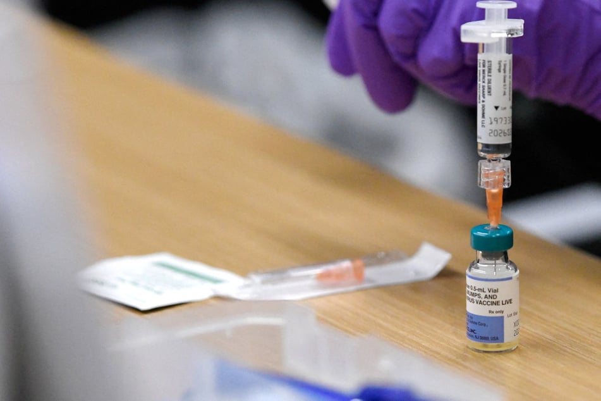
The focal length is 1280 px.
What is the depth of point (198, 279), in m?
0.482
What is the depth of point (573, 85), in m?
0.488
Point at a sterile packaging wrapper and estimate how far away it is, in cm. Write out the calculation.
Location: (222, 283)
Edges: (80, 285), (447, 262)
Span in pixels = √((447 - 80)² + (285 - 262)²) = 368 px
Actual span ≈ 13.7 cm
Distance from the camera = focal length · actual span / span in pixels = 1280 · 13.7 / 368 = 47.7 cm
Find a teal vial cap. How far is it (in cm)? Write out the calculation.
Location: (491, 238)
Edges: (470, 237), (512, 238)
Span in pixels = √((512 - 470)² + (238 - 237)²) = 42 px
Actual span ≈ 1.4 cm
Distance from the camera = focal length · actual span / span in pixels = 1280 · 1.4 / 42 = 42.7 cm
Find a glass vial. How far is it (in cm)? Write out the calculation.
Location: (492, 291)
Edges: (490, 226), (492, 351)
Span in pixels = √((492 - 490)² + (351 - 226)²) = 125 px
Actual span ≈ 4.0 cm
Distance from the camera = focal length · actual span / span in pixels = 1280 · 4.0 / 125 = 41.0 cm
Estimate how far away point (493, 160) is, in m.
0.425
